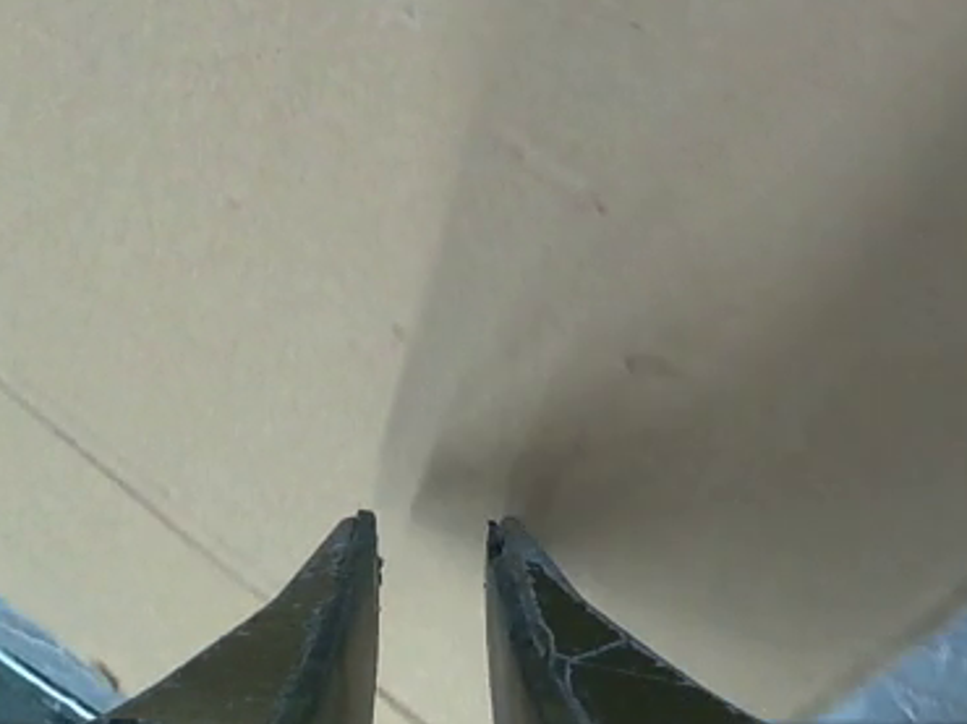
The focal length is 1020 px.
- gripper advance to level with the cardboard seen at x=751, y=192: 1.1 centimeters
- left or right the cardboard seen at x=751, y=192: right
